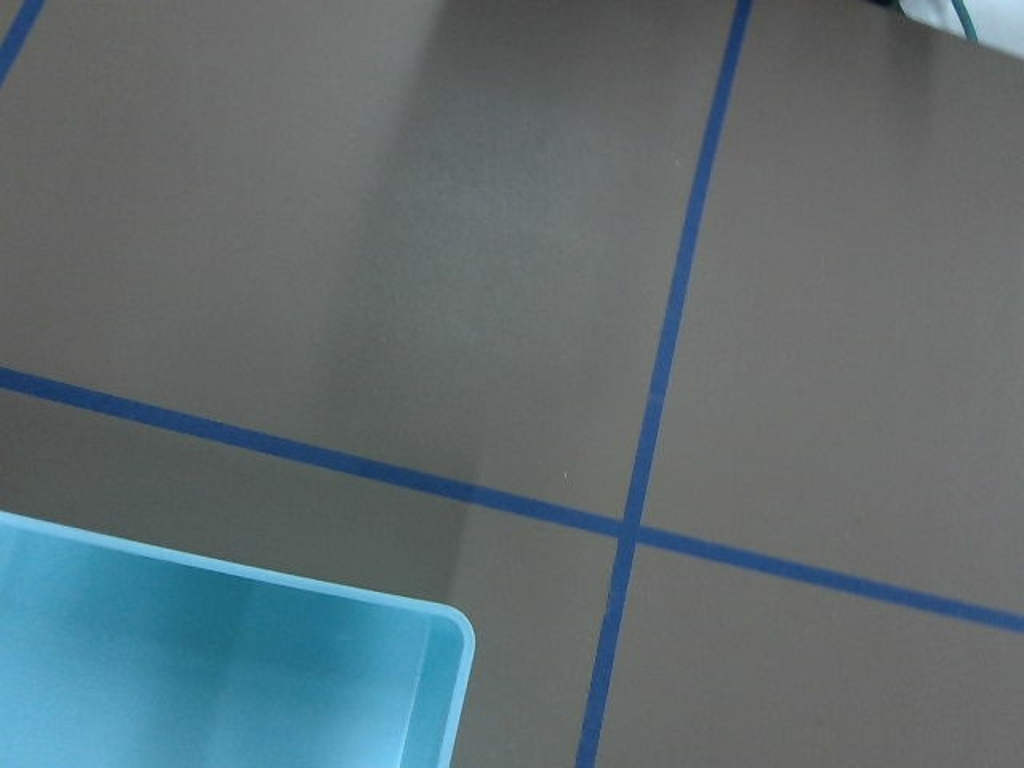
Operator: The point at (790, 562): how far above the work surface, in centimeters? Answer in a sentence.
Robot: The point at (790, 562) is 0.0 centimeters above the work surface.
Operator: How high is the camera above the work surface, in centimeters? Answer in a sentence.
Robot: The lens's height over the work surface is 41.1 centimeters.
